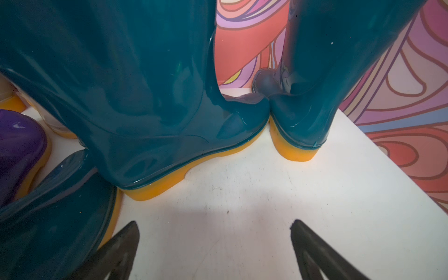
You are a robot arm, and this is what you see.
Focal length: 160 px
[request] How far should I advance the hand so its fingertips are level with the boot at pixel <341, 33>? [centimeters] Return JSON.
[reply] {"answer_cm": 9.6}
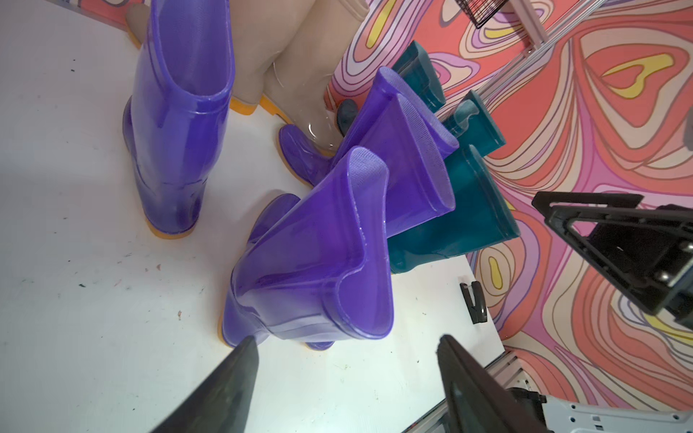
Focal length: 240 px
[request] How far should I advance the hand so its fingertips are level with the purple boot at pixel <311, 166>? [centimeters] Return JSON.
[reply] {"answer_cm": 41.0}
